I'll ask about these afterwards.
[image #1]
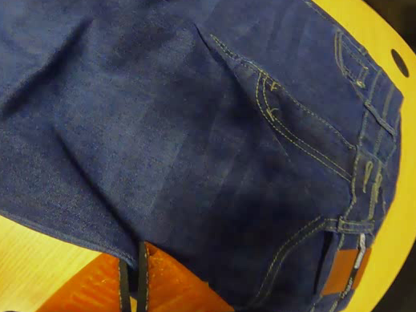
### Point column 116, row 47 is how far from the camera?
0.14 m

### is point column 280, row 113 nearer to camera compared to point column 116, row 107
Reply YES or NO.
NO

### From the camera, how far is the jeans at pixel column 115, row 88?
0.14 m

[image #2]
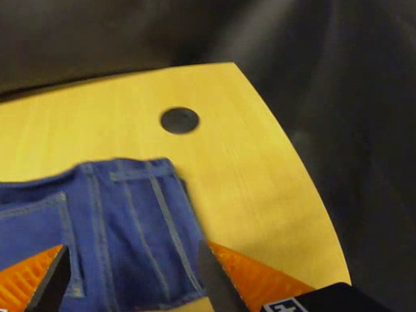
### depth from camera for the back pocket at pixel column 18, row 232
0.18 m

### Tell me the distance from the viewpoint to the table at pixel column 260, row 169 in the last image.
0.29 m

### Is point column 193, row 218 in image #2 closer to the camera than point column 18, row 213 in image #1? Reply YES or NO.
NO

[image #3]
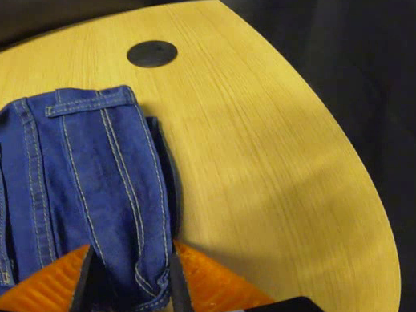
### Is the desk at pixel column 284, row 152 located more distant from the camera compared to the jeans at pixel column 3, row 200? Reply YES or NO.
YES

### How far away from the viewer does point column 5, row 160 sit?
0.13 m

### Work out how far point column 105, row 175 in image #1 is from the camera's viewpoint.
0.13 m

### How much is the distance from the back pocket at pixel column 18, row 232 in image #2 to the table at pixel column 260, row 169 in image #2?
0.26 m

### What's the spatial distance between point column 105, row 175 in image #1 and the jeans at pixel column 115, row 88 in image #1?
0.06 m

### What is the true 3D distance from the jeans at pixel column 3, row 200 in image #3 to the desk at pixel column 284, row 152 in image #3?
0.20 m

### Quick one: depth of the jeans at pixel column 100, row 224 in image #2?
0.20 m

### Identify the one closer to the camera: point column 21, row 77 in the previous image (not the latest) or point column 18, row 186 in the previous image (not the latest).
Point column 18, row 186 in the previous image (not the latest)

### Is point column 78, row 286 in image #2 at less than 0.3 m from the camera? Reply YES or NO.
YES

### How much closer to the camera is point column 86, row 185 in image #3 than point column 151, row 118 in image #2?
0.20 m

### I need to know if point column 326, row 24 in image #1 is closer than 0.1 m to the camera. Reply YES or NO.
NO

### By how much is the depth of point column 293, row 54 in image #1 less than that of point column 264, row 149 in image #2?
0.13 m

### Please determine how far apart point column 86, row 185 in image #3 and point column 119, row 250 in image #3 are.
0.05 m

